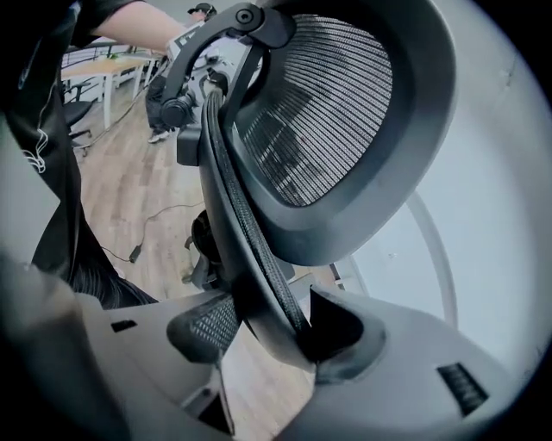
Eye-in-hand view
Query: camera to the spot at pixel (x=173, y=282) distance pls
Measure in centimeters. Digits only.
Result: 68
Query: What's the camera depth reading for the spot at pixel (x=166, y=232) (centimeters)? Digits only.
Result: 79
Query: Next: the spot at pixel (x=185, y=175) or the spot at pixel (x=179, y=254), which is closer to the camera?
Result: spot at pixel (x=179, y=254)
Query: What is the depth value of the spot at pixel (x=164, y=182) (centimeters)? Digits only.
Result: 93
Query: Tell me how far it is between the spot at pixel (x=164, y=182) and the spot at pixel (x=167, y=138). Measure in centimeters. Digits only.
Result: 74
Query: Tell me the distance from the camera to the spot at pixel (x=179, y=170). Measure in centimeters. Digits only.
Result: 108
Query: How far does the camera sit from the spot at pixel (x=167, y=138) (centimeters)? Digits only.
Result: 113
